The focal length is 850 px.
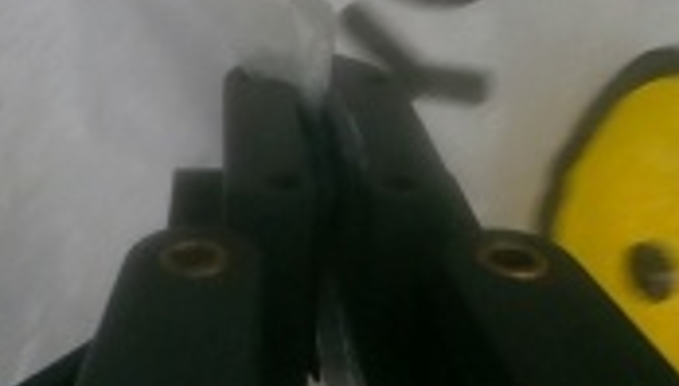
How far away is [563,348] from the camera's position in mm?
67

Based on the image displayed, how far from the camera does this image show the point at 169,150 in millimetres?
170

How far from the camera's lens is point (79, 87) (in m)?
0.17

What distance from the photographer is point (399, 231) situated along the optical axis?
82 millimetres

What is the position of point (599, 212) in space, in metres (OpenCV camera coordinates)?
(0.054, 0.004, 0.190)

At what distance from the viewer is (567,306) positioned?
0.07 m

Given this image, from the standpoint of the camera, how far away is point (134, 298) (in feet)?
0.23

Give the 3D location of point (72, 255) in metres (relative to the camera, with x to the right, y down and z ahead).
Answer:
(-0.051, 0.012, 0.157)

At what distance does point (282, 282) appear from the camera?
0.271ft

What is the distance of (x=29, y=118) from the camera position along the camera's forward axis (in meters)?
0.16

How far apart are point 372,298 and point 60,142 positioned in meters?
0.10

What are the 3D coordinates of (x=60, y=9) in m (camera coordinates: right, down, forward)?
(-0.059, -0.039, 0.172)

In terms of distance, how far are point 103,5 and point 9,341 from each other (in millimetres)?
72

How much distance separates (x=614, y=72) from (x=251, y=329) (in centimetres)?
15.4

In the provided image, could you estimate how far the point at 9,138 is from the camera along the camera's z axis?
159 millimetres
